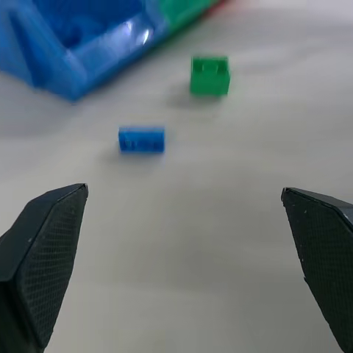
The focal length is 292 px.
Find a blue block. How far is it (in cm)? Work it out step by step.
Pixel: (140, 140)
Opposite edges: (118, 140), (164, 140)
Apparent span = 164 - 118 = 46 px
True span ~ 3.2 cm
Distance from the camera = focal length * true span / apparent span = 292 * 3.2 / 46 = 20.3 cm
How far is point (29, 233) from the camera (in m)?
0.065
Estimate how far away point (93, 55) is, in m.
0.223
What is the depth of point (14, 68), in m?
0.274
